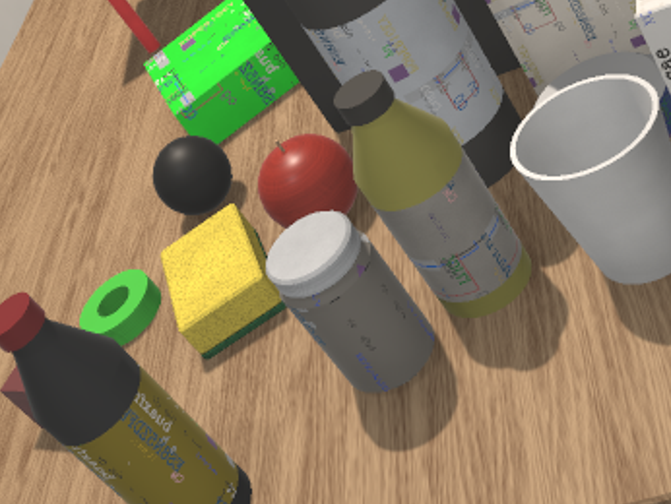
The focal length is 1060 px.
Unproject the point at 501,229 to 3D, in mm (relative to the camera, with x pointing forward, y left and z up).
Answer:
(617, -93, 13)

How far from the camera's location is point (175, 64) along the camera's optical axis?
39.99 inches

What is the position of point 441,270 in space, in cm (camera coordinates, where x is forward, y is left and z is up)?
(61.6, -5.9, -1.0)

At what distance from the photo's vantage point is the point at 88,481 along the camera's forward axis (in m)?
0.72

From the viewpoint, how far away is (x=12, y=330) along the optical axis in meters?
0.52

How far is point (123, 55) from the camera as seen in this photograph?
1.26 meters

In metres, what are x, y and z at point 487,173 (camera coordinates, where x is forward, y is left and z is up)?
(0.712, -0.099, 0.052)

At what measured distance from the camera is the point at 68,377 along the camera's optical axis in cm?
54.0

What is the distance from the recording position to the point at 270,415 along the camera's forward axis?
26.47 inches

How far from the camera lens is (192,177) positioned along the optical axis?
844 mm

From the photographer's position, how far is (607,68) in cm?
68.0

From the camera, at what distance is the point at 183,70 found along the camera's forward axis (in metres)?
1.00
